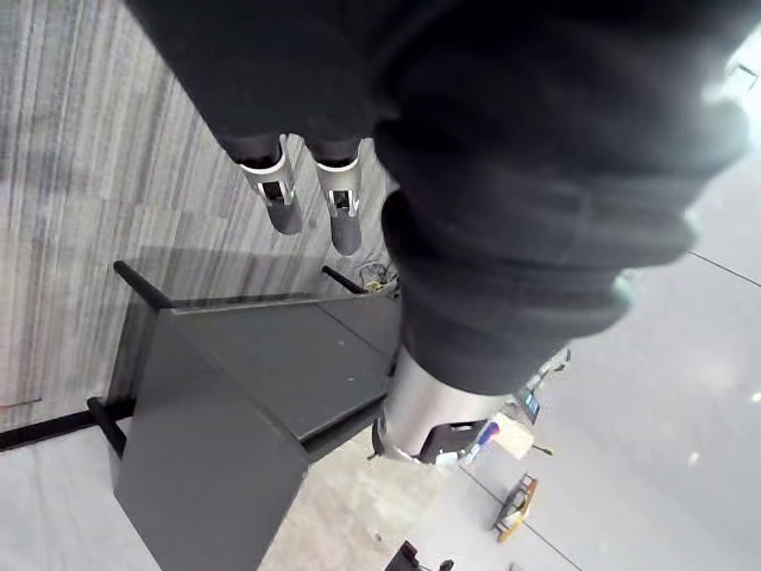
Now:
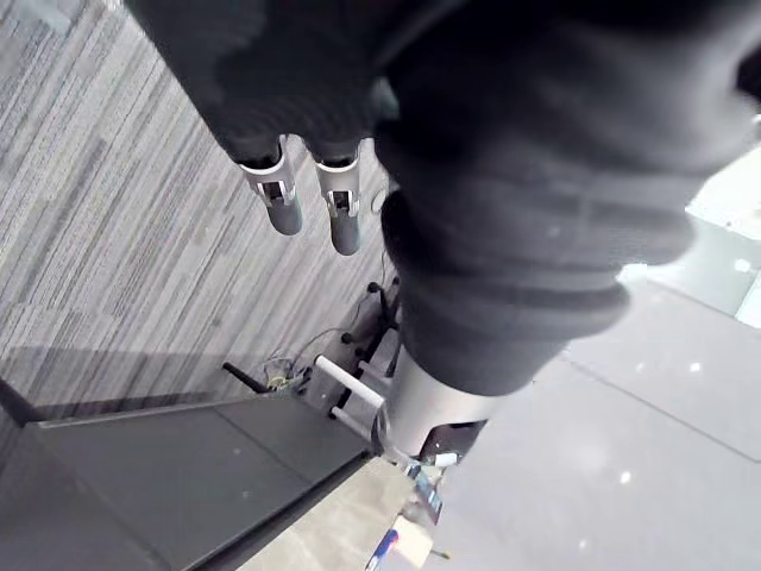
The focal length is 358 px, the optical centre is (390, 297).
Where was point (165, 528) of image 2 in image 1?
[284, 402]
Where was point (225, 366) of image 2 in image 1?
[324, 270]
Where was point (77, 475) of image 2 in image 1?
[207, 354]
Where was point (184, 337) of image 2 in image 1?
[285, 239]
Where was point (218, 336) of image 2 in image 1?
[314, 239]
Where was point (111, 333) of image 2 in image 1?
[221, 234]
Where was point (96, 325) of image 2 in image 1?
[207, 226]
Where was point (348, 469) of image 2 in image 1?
hidden
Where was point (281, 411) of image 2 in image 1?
[377, 310]
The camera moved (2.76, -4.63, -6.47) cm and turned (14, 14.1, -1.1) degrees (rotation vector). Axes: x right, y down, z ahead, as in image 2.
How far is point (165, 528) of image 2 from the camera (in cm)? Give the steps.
Same point in image 1: (284, 402)
Lens distortion: small
Without the rotation = (284, 402) rotated by (-14, -14.1, 1.1) degrees = (154, 524)
Shift in x = 154 − 165 = -11 px
Pixels from centre = 154 − 390 = -236 px
Depth = (focal length × move right − pixels from centre × move ahead) ÷ shift = (358 × 2.76 − (-236) × (-6.47)) ÷ (-11) = (988.08 − 1526.92) ÷ (-11) = -538.84 ÷ (-11) = 49.0 cm
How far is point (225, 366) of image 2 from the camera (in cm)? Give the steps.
Same point in image 1: (324, 270)
Lens distortion: small
Without the rotation = (324, 270) rotated by (-14, -14.1, 1.1) degrees = (224, 358)
Shift in y = 358 − 366 = -8 px, too small to triangulate
Estimated depth ≈ 130.2 cm
